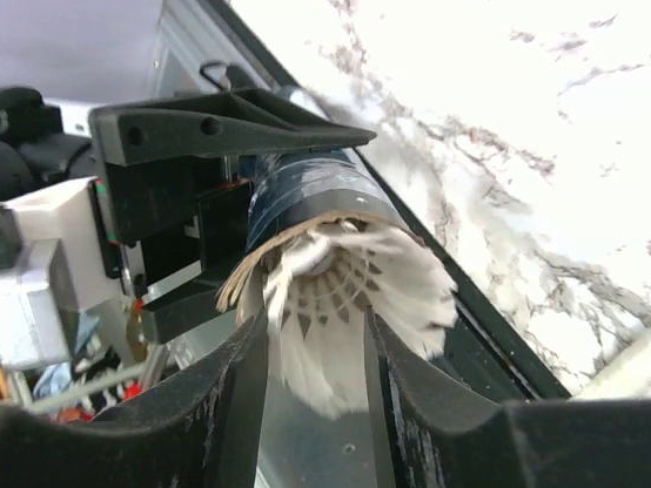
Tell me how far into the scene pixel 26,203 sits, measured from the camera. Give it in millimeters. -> I'd estimate 190 mm.
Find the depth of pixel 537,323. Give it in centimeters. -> It's about 36.8 cm away.
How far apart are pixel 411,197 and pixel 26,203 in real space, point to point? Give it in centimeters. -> 32.0 cm
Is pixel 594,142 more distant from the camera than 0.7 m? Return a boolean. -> false
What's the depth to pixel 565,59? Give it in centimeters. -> That's 31.9 cm.
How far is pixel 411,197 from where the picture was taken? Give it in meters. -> Roughly 0.435 m from the viewpoint.
